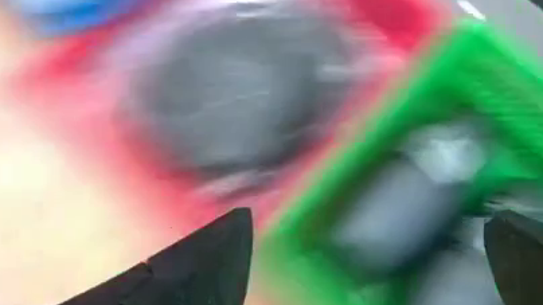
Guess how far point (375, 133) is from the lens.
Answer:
Close to 16.7 cm.
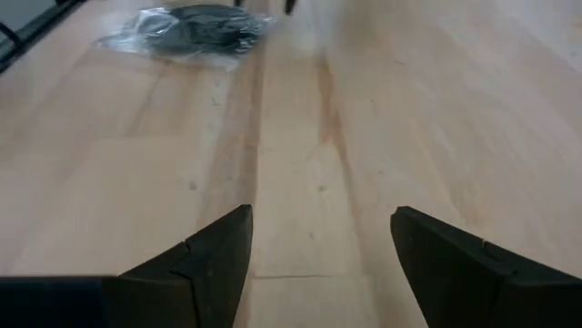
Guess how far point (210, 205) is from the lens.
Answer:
Close to 13.6 cm.
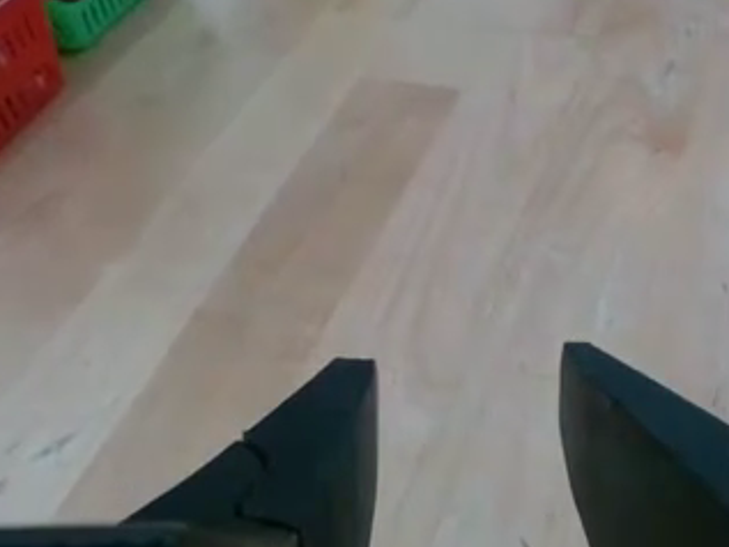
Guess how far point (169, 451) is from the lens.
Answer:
Close to 22.9 cm.
